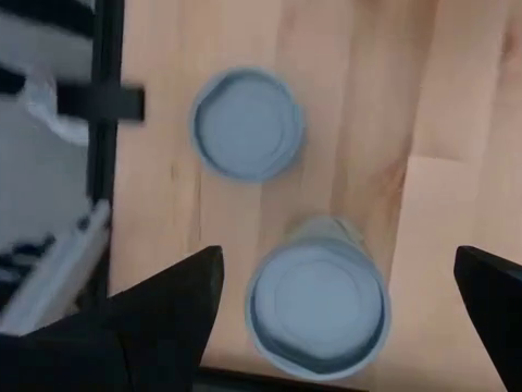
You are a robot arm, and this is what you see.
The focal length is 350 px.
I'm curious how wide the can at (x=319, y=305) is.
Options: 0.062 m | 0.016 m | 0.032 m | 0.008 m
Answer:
0.062 m
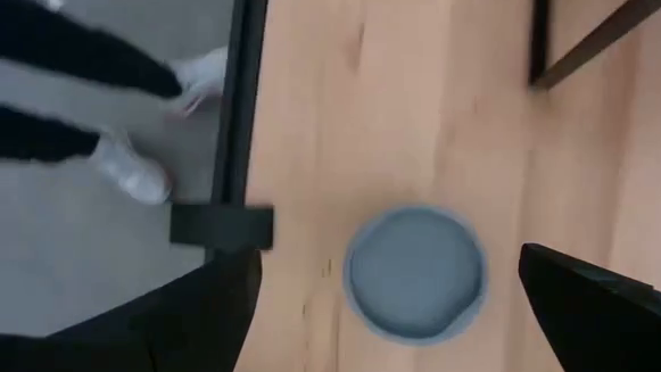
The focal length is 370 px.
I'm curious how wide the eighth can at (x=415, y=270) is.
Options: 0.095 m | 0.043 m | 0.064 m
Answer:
0.064 m
